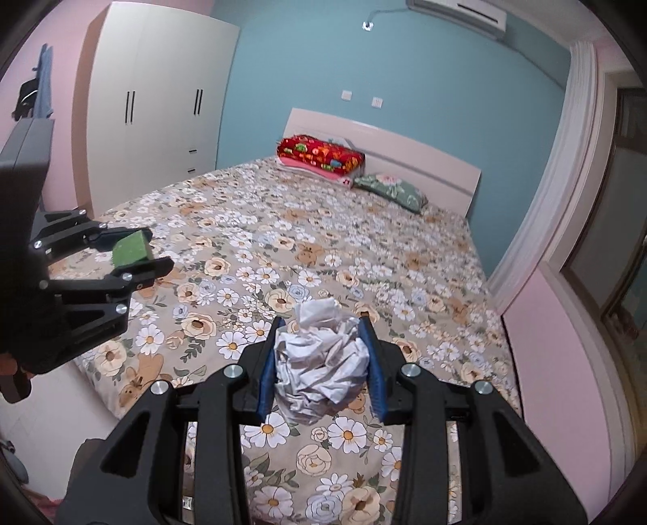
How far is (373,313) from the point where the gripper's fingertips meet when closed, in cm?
61.4

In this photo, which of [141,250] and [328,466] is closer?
[141,250]

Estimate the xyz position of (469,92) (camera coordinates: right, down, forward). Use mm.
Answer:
(1209, -1400, 1377)

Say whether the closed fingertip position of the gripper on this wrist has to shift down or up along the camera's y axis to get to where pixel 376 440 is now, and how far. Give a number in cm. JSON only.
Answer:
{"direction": "down", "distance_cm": 31.1}

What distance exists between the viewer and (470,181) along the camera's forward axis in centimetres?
170.7

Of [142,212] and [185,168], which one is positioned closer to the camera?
[142,212]

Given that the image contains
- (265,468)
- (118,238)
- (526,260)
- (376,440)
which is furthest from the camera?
(526,260)

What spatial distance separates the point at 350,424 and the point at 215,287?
0.49 meters

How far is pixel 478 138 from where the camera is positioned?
1534mm

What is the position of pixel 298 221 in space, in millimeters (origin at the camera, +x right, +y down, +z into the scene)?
(-103, -197, 1120)

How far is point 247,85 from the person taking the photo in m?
2.00

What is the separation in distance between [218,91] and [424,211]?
2354mm

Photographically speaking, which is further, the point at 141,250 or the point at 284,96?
the point at 284,96

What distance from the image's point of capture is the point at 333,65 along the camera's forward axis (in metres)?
1.68

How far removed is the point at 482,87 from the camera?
4.269ft

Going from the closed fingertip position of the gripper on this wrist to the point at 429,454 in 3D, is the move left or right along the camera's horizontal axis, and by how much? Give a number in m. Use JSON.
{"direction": "right", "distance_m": 0.025}

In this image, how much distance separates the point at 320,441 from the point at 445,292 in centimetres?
75.2

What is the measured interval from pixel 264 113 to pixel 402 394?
8.596ft

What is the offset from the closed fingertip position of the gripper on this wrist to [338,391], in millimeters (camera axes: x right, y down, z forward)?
(6, 12, -43)

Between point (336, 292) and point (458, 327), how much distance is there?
1.443 ft

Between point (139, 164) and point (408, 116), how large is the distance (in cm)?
232.7

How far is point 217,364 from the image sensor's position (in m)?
0.47

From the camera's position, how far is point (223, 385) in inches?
2.69

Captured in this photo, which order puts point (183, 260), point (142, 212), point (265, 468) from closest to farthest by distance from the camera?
point (265, 468)
point (183, 260)
point (142, 212)

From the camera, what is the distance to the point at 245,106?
211.5 cm

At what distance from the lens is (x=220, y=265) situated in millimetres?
732

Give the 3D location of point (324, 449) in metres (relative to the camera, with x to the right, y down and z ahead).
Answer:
(0.006, 0.337, 0.362)
